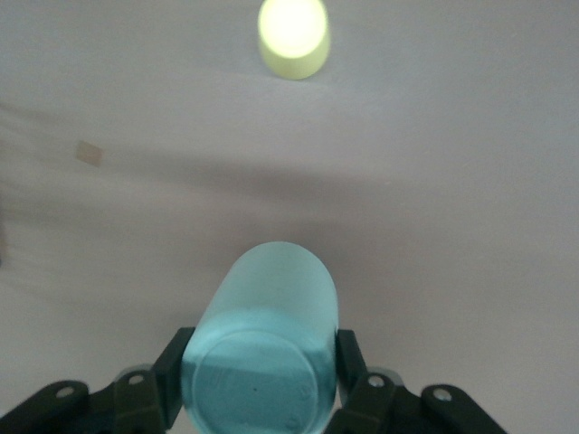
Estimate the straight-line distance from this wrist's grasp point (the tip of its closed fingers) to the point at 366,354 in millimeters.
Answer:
350

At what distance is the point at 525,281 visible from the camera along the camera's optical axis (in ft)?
1.425

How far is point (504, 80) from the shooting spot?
37.3 centimetres

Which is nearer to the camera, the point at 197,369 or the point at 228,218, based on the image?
the point at 197,369

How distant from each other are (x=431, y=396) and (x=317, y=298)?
0.061m

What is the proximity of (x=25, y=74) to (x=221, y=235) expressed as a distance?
0.282 metres

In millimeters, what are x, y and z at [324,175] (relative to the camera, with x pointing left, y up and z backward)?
(-38, 50, -408)

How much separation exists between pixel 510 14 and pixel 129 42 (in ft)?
1.316

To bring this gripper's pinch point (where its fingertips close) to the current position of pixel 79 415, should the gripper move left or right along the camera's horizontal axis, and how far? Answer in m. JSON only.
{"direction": "left", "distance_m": 0.051}

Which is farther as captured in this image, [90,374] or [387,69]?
[90,374]

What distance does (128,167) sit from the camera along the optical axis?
414 mm

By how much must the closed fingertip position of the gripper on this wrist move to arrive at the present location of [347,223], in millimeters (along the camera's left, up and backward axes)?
(-78, 53, -259)

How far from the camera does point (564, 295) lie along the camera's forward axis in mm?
437

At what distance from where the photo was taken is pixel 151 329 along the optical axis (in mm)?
474

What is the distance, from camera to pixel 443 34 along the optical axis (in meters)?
0.364

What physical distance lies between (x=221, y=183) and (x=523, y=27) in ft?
1.191

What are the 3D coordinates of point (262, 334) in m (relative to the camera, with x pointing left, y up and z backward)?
(0.010, -0.040, -0.120)

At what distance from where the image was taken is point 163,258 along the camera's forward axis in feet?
1.456

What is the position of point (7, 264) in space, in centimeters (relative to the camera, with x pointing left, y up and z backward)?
(37.2, -6.0, -45.4)

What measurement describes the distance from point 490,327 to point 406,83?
1.078 ft

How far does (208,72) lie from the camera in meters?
0.382

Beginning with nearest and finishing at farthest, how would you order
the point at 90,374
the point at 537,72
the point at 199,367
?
1. the point at 199,367
2. the point at 537,72
3. the point at 90,374

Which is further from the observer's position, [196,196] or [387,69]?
[196,196]

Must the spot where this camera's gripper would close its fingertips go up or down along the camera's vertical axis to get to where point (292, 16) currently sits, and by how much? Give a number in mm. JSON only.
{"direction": "up", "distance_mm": 228}

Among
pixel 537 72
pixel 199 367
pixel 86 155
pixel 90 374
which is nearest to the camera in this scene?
pixel 199 367

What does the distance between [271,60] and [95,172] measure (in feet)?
0.819

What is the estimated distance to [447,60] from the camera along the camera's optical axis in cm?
37.0
